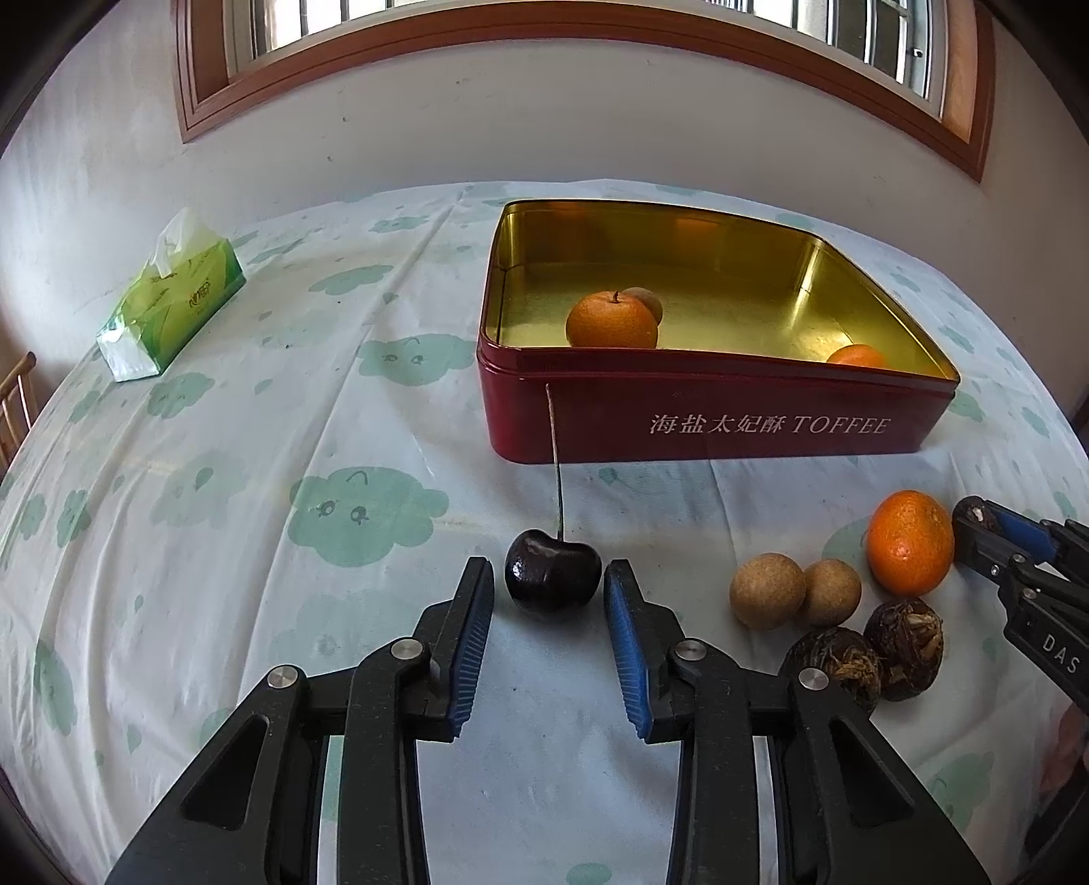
If every pixel's x is replaced by image width minus x, does the dark cherry at (550, 576) then sit to the right or left of the small brown fruit at (769, 585)? right
If crop_x is updated from the dark cherry at (550, 576)'s center x to the small brown fruit at (769, 585)'s center x, does the crop move toward the left or right? right
